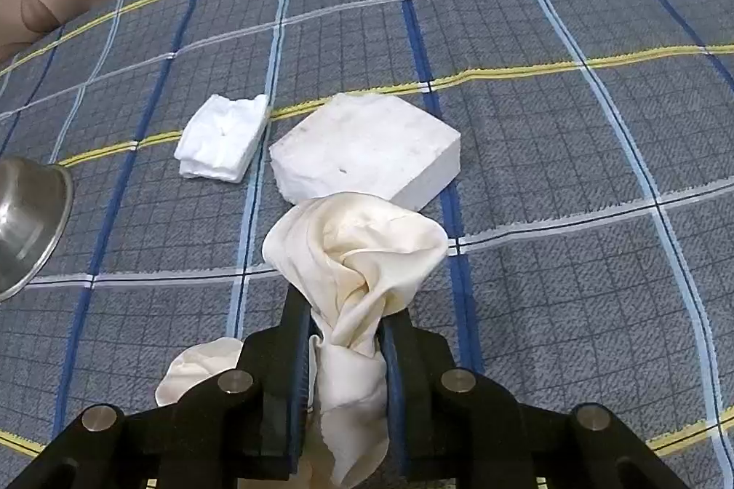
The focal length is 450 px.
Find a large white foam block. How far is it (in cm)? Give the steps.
Position in the image: (372, 144)
Edges: (271, 145), (459, 155)
Size in the image = √((459 - 271)² + (155 - 145)²) = 188 px
Real size ≈ 9.2 cm
Distance = focal length × real size / size in the image = 450 × 9.2 / 188 = 22.0 cm
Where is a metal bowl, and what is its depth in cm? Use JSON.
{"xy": [16, 209], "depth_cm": 25.0}
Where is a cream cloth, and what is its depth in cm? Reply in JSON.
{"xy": [355, 252], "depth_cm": 11.1}
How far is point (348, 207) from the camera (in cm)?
12.3
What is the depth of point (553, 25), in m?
0.276
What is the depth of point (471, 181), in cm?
21.6
